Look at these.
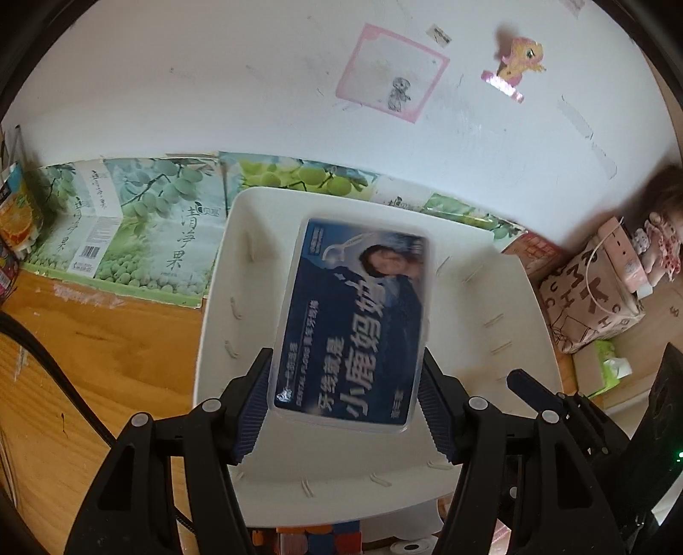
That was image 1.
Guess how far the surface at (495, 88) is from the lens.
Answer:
14.7 centimeters.
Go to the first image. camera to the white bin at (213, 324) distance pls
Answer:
14.8 centimeters.
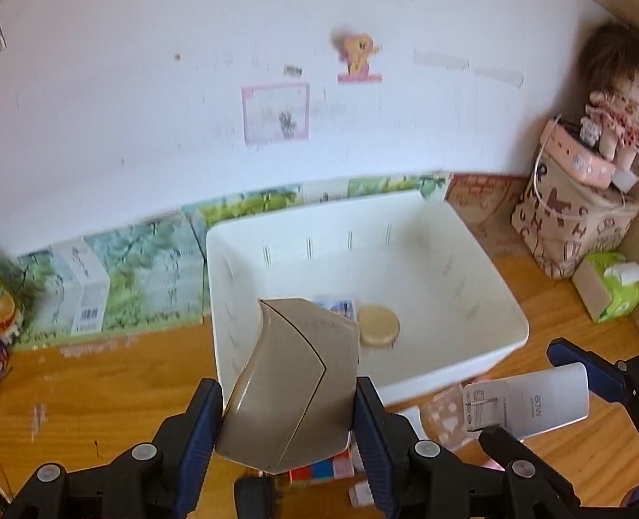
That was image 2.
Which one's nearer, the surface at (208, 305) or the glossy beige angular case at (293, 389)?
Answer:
The glossy beige angular case at (293, 389).
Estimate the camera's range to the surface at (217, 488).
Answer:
26.4 centimeters.
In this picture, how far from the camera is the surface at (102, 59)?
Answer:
23.8 centimeters.
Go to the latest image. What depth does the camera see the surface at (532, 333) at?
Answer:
39.0 centimeters.
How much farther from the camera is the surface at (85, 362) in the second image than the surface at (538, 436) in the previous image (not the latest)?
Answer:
29.6 centimeters.
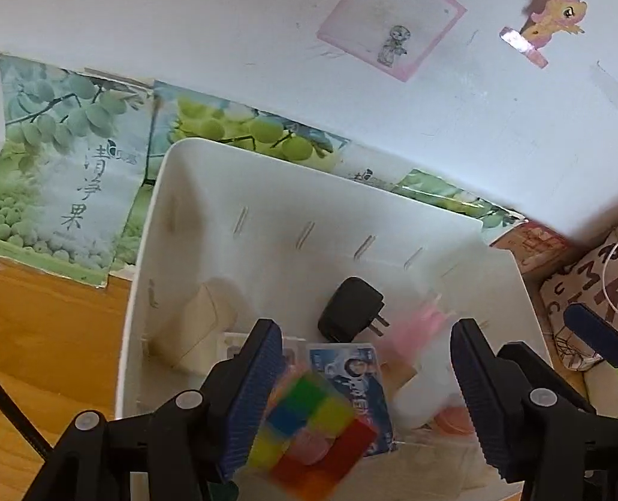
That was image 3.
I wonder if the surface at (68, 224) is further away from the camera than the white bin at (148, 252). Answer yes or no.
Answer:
Yes.
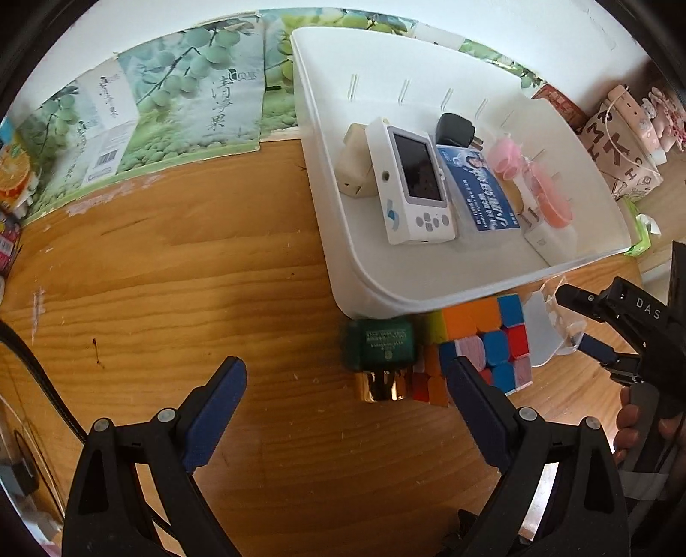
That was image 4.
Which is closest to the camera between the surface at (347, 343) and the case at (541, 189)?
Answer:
The surface at (347, 343).
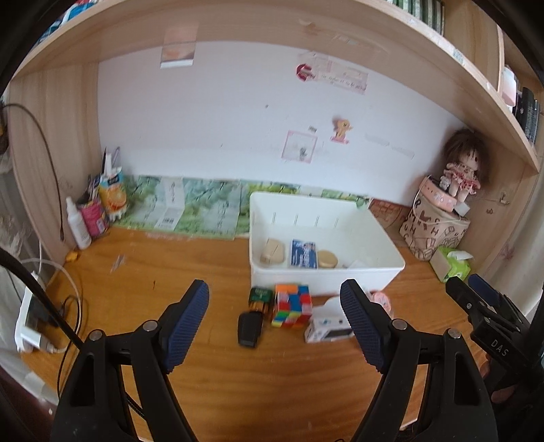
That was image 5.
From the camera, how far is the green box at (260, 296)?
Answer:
32.4 centimeters.
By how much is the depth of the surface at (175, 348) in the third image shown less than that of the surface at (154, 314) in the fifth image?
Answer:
8.1 centimeters.
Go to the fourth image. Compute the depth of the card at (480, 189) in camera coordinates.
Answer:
17.4 centimeters.
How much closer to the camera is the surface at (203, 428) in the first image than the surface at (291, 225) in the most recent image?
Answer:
49.0 centimeters.
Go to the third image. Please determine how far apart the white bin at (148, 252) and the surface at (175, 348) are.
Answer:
6.5 centimeters.
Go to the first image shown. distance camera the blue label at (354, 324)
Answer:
9.4 centimeters.
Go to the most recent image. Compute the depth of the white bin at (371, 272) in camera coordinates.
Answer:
34.1 centimeters.
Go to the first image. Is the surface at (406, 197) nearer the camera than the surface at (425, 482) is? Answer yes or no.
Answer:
No.
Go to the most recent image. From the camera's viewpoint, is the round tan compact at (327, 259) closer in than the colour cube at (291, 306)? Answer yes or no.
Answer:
No.
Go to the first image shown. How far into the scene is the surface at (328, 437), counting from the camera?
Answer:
19.5 centimeters.
